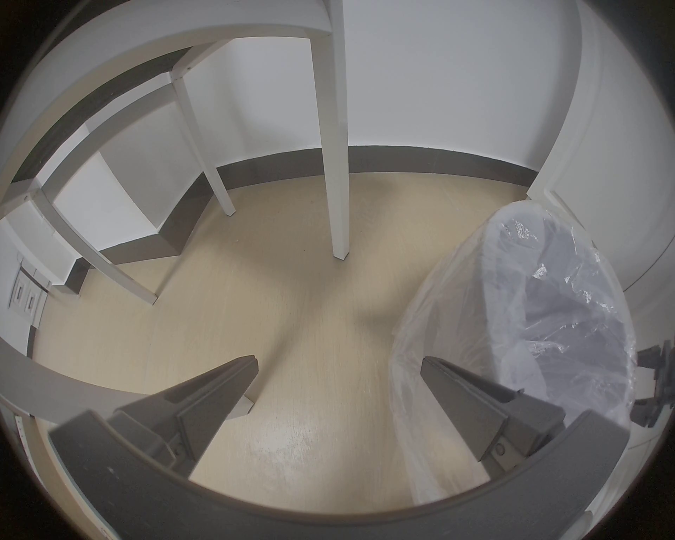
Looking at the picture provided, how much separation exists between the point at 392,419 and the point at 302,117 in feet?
2.310

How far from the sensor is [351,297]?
0.335 metres

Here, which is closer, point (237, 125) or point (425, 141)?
point (237, 125)

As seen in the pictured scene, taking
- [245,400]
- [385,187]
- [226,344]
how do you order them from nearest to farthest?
[245,400], [226,344], [385,187]

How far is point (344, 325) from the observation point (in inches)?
12.13

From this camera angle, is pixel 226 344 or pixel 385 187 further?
pixel 385 187

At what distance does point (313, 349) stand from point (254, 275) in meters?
0.204

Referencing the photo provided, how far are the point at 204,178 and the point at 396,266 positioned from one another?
0.670 meters

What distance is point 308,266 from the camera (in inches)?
14.82

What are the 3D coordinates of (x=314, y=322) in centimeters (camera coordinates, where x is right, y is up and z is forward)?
(-4.2, -9.2, 31.3)

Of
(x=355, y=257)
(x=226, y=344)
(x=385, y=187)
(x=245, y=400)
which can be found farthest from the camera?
(x=385, y=187)

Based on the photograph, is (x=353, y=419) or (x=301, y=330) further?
(x=301, y=330)

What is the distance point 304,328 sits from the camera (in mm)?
307

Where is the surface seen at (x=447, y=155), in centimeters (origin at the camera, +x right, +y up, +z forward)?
(37.5, 39.5, 50.3)

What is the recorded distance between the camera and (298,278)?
0.362 m

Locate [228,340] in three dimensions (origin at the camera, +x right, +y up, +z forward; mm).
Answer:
(-206, -131, 297)

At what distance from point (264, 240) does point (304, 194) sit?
0.197 m

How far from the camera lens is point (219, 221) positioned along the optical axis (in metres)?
0.474

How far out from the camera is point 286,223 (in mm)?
448

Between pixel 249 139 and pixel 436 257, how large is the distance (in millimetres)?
612

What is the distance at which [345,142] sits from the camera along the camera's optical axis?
19.5 centimetres

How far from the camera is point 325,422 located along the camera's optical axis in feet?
0.736

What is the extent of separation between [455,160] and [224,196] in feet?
2.497
